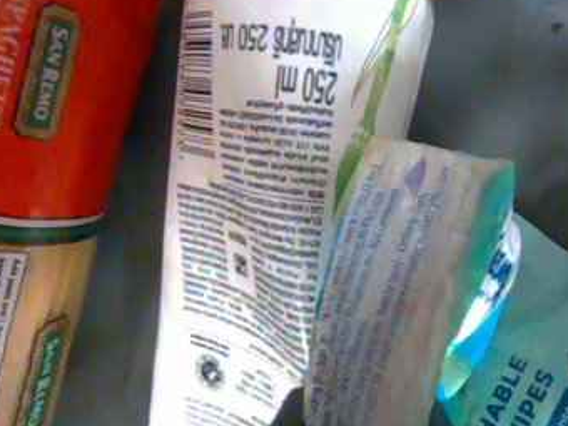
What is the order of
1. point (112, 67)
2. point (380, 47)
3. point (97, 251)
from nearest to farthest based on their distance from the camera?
point (380, 47), point (112, 67), point (97, 251)

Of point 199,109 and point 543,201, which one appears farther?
point 543,201

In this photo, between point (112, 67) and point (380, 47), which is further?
point (112, 67)

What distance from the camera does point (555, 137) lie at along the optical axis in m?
0.124

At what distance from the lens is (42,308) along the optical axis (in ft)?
0.414

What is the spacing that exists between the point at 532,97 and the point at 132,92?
94mm

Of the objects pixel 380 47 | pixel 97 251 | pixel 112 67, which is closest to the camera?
pixel 380 47

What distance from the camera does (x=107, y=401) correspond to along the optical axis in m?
0.156

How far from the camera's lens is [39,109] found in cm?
11.2

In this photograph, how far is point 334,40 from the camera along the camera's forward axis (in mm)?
90

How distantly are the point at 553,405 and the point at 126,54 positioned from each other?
11.2 centimetres

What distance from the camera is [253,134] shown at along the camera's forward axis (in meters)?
0.094

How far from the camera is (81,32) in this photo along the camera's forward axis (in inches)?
4.43

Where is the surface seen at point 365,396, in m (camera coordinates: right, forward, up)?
(0.010, 0.066, -0.023)

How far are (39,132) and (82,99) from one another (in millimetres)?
11

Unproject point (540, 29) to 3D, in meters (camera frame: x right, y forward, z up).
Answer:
(0.061, 0.122, 0.044)

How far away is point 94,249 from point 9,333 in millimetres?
25

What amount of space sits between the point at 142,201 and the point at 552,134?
0.344ft

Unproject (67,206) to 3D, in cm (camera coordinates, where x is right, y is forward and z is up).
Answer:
(-4.5, 12.2, 0.1)

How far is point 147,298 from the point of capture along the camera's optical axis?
0.493 feet

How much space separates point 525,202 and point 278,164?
7.0 cm

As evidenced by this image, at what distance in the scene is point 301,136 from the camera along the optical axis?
0.091m

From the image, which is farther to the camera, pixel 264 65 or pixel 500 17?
pixel 500 17
